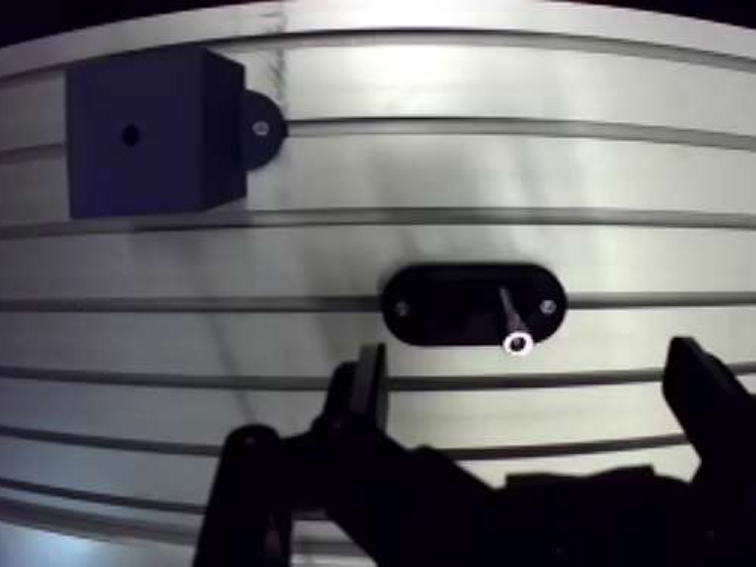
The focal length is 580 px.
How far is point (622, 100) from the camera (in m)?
0.303
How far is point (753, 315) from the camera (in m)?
0.339
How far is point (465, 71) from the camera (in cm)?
29.8
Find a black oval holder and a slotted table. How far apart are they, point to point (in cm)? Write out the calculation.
Black oval holder: at (439, 302), depth ~ 31.2 cm
Slotted table: at (575, 165), depth ~ 31.2 cm
Difference in the image plane ~ 10.8 cm
Depth difference = 31.2 - 31.2 = 0.0 cm
Straight-line distance = sqrt(difference in the image plane**2 + depth difference**2) = sqrt(10.8**2 + 0.0**2) = 10.8 cm
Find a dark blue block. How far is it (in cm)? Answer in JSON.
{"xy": [145, 134], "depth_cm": 23.2}
